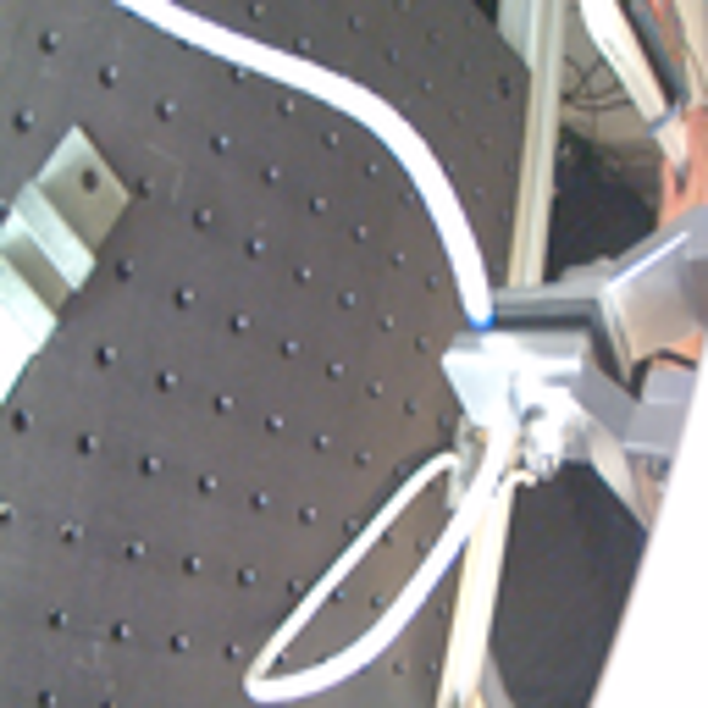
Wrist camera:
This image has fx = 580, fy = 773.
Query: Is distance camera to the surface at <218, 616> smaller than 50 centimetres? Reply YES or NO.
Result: YES
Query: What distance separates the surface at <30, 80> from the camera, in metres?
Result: It's 0.177 metres away.
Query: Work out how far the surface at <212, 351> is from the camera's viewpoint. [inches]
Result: Around 8.8 inches.
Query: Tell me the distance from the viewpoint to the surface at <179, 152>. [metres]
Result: 0.213 metres.
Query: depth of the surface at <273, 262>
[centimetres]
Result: It's 24.0 centimetres away.
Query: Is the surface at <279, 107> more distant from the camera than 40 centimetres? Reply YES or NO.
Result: NO
